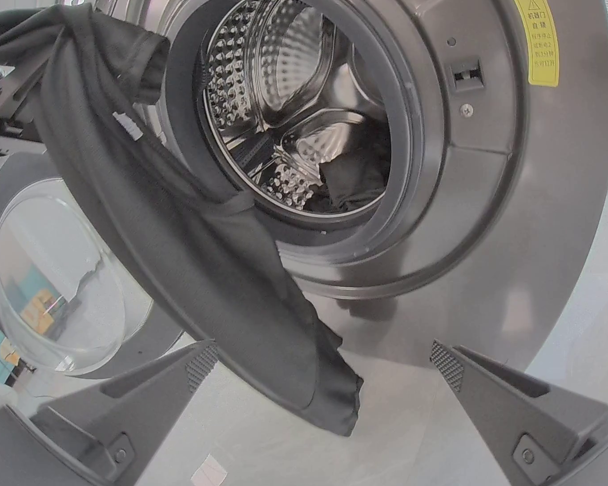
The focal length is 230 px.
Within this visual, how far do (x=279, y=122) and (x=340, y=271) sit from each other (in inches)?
16.41

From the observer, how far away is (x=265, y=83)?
0.475 metres

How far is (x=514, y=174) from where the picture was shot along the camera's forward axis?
11.3cm

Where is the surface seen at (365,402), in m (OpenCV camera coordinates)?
(0.112, 0.308, 0.386)

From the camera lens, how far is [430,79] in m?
0.110

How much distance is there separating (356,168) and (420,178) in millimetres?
245

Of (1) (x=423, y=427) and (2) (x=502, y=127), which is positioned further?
(1) (x=423, y=427)

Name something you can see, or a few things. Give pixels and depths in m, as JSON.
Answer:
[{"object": "drum", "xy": [291, 62], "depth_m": 0.408}]

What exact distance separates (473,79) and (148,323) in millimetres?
499

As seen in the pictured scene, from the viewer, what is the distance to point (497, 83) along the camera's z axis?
87mm

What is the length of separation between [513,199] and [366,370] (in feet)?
1.405

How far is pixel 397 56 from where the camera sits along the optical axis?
0.108 meters

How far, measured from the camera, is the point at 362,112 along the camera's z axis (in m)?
0.399

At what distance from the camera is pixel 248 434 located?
0.421 metres

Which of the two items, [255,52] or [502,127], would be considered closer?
[502,127]

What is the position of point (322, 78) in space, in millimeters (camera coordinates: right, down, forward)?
(32, -318, 383)

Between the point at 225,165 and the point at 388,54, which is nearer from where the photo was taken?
the point at 388,54

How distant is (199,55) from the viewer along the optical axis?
0.224m
